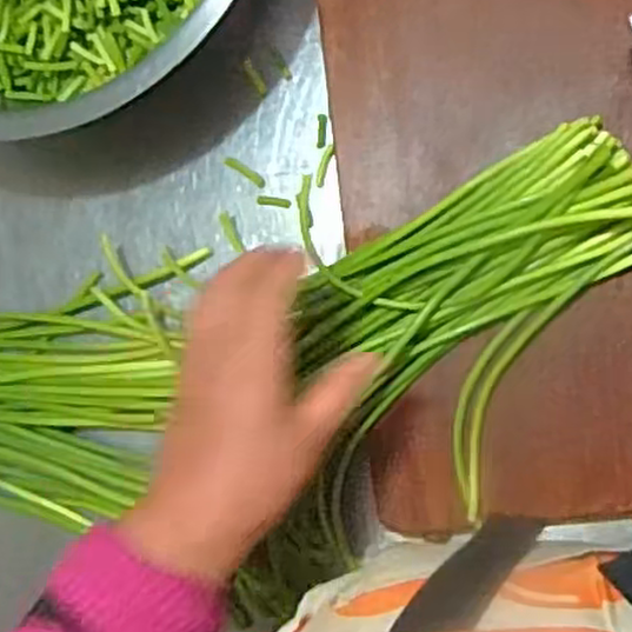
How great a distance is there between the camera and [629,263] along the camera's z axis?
50.5 cm

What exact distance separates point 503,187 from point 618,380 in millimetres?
143

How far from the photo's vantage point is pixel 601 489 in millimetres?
513

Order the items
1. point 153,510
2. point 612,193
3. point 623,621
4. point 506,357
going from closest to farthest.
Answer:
point 623,621 < point 153,510 < point 612,193 < point 506,357

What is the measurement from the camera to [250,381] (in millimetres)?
425

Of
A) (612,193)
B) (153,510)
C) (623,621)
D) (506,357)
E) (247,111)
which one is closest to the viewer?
(623,621)

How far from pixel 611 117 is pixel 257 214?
261mm

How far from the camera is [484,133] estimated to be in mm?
536

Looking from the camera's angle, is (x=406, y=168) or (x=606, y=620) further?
(x=406, y=168)

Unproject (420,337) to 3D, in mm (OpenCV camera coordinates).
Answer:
(67, 13, 528)

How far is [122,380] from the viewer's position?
640mm

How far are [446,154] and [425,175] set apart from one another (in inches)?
0.78

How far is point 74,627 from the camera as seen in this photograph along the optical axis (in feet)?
1.246

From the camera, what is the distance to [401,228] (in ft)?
1.789

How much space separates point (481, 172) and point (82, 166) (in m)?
0.302

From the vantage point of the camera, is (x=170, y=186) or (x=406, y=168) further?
(x=170, y=186)

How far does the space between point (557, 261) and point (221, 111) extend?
27.1cm

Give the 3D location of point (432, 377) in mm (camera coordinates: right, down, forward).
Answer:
(77, 40, 545)

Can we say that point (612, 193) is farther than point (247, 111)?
No

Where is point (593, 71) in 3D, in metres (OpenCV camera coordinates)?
(0.182, -0.161, 0.524)

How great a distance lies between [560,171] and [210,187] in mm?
263

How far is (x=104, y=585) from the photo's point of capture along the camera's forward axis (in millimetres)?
390

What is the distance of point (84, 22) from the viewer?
599 mm
